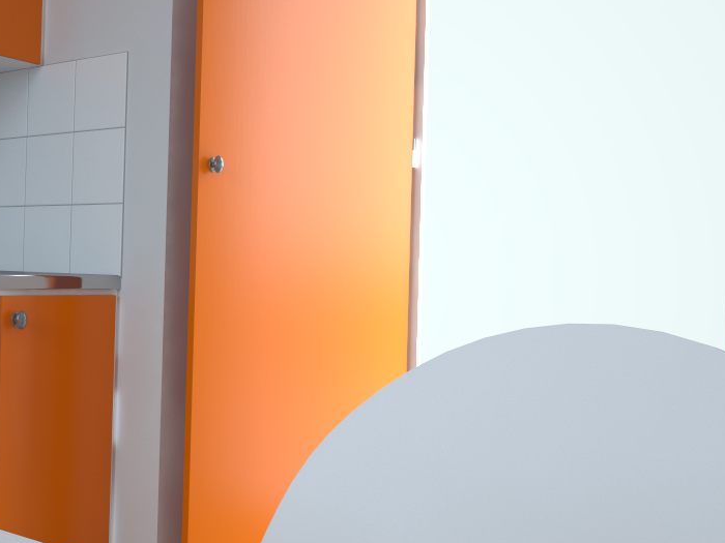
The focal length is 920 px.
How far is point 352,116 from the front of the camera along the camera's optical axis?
2.52 m

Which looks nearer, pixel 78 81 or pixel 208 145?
pixel 208 145

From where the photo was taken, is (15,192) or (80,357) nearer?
(80,357)

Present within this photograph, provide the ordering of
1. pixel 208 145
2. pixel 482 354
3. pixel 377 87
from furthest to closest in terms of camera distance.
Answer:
pixel 377 87
pixel 208 145
pixel 482 354

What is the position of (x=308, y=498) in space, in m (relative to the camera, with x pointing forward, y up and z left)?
(0.57, -0.14, 0.03)

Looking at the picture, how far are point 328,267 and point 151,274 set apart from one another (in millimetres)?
512

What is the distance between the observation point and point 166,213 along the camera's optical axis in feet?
6.97

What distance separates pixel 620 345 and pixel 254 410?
1.85 m

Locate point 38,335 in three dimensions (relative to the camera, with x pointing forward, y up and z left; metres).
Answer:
(1.99, -0.14, 0.72)

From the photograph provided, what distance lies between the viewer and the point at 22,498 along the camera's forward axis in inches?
77.1

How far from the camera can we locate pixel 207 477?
2103 mm

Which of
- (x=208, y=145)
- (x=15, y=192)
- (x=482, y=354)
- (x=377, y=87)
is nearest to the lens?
(x=482, y=354)

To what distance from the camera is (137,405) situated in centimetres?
216

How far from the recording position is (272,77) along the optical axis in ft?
7.38

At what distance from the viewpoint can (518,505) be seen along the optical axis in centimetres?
46

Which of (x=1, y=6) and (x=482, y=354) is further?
(x=1, y=6)

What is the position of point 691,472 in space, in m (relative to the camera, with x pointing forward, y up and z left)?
(0.40, -0.08, -0.13)

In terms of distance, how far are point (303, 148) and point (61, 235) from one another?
0.67 m

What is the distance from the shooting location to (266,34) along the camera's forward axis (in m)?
2.23

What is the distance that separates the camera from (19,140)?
2.40 metres

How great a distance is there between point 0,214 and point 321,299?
91cm

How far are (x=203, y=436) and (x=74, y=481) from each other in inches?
12.7

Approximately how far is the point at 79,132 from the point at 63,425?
0.74 metres
